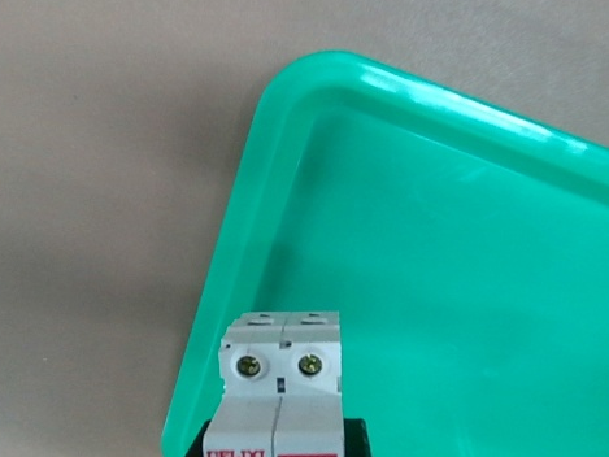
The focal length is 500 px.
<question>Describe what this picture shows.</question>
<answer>A white electrical module with two screw terminals is seen at the bottom of the view, over the corner of a green tray resting on a grayish-brown surface.</answer>
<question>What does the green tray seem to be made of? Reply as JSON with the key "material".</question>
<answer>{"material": "plastic"}</answer>
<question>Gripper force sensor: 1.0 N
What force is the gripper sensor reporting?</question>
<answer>1.0 N</answer>
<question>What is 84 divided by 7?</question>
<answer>12</answer>
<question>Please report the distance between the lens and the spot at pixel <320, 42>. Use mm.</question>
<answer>248</answer>
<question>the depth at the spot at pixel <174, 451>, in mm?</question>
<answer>293</answer>
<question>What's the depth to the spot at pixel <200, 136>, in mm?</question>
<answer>268</answer>
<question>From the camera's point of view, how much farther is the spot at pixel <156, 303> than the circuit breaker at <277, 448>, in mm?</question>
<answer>169</answer>
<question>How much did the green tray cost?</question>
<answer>Can't tell from the photo.</answer>
